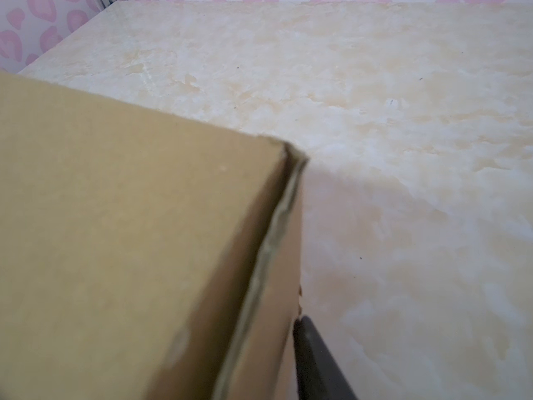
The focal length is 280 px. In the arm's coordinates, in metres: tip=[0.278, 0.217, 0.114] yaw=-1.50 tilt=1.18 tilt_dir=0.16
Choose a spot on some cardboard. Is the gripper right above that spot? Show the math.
Cardboard: pixel (86, 228)
Going straight down, the gripper lands at: (283, 376)
Gap right in the image ≈ -0.018 m
Gap up in the image ≈ 0.005 m
Image right, in the arm's axes = (cos(yaw), sin(yaw)) = (cos(-1.50), sin(-1.50)) = (0.071, -0.997)
Image up, in the arm's axes = (-sin(yaw), cos(yaw)) = (0.997, 0.071)
Move = gap right × image right + gap up × image up = -0.018 × (0.071, -0.997) + 0.005 × (0.997, 0.071) = (0.004, 0.018) m
Goal = tip + move = (0.278, 0.217) + (0.004, 0.018) = (0.282, 0.235) m
Length of the move = √(0.004² + 0.018²) = 0.018 m
Lined up (within 0.02 m)? 0.018 < 0.02, so yes
